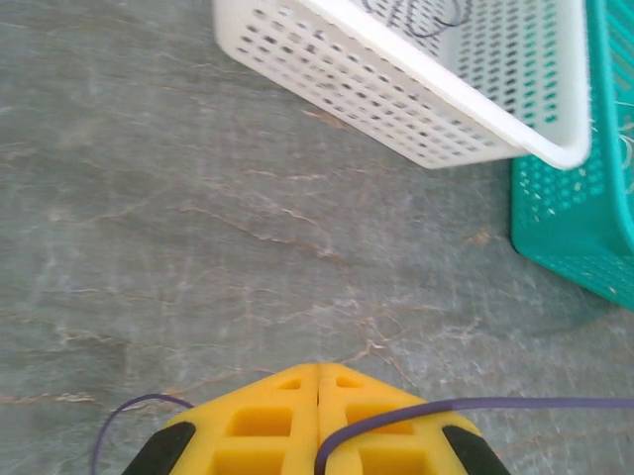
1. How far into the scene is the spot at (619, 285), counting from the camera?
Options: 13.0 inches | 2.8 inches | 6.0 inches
13.0 inches
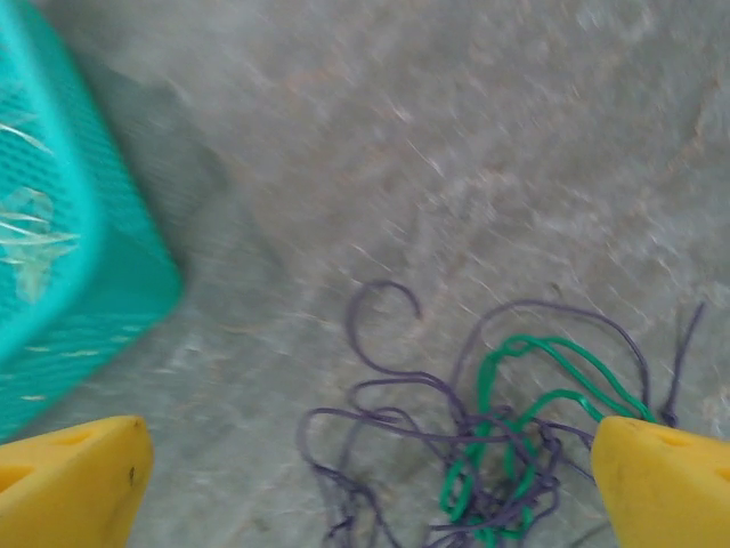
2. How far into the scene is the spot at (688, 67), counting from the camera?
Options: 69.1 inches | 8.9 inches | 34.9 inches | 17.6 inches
8.9 inches
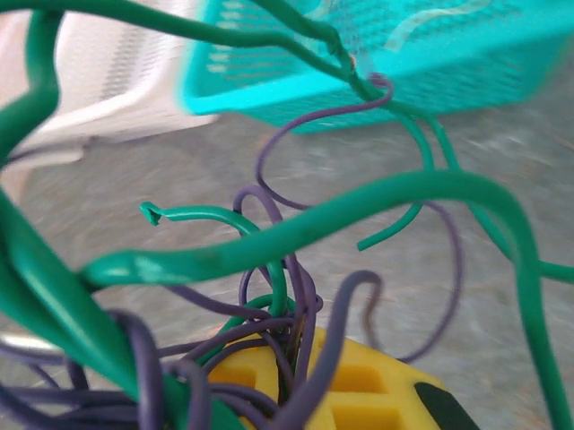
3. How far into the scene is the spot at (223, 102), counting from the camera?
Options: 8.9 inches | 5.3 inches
8.9 inches
